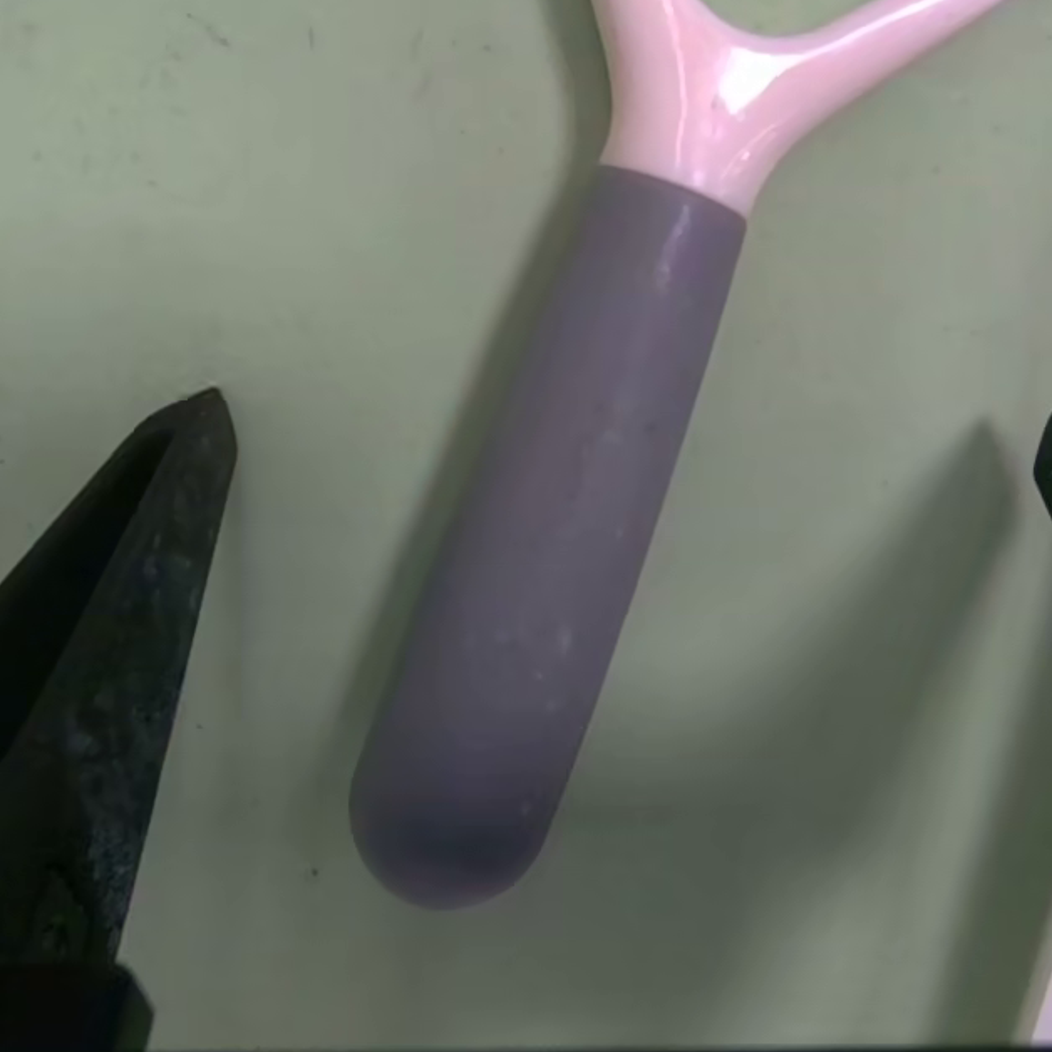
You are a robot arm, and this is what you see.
To place the grey handle at the peeler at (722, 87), the robot would have to move it horizontally to the right in the image.
The way the peeler must go, vertically in the frame, to land at the grey handle is down.
